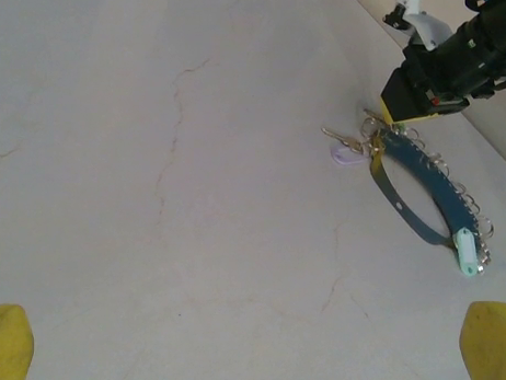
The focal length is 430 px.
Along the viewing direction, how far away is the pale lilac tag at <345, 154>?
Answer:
46.7 cm
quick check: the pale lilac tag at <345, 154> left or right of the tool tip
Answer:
right
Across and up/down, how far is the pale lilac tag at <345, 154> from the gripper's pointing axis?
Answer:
right by 11.2 cm; down by 12.1 cm
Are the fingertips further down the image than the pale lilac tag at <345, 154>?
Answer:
yes
